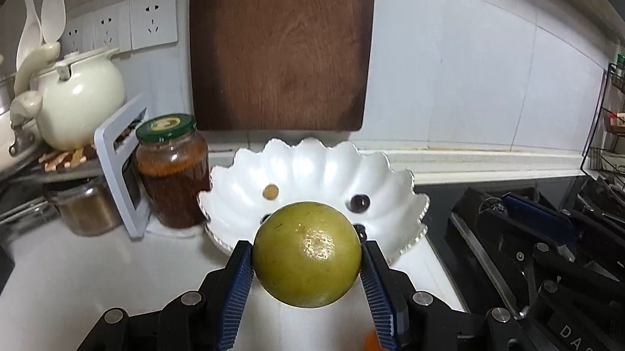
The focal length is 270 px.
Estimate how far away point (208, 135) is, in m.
0.454
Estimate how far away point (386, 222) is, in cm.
36.4
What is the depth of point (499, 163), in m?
0.527
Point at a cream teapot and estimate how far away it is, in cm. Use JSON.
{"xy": [80, 96], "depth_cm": 25.5}
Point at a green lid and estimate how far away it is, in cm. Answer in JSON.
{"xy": [166, 128], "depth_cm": 30.4}
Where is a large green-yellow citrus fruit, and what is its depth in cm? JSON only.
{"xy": [306, 254], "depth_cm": 9.7}
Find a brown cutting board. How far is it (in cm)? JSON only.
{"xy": [282, 12], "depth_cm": 33.7}
